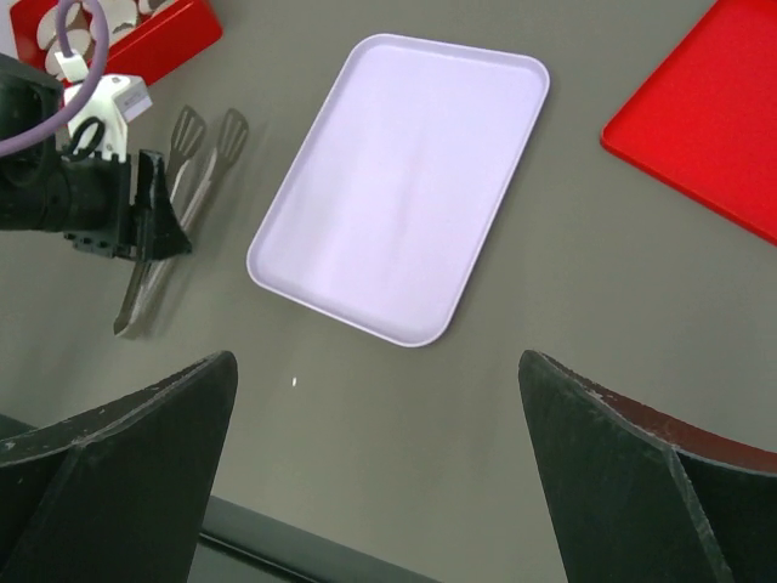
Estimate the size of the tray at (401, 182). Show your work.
Actual size ~ 31.2 cm
Opposite edges: (335, 319), (453, 44)
Size in pixels = sqrt((453 - 335)**2 + (319 - 44)**2) = 299 px
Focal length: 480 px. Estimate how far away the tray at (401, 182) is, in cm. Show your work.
Depth = focal length * actual size / size in pixels = 480 * 31.2 / 299 = 50.1 cm
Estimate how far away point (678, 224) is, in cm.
39.1
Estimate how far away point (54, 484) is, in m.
0.07
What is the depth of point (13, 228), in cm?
34.9
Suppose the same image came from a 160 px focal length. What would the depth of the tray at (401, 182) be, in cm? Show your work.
Depth = focal length * actual size / size in pixels = 160 * 31.2 / 299 = 16.7 cm
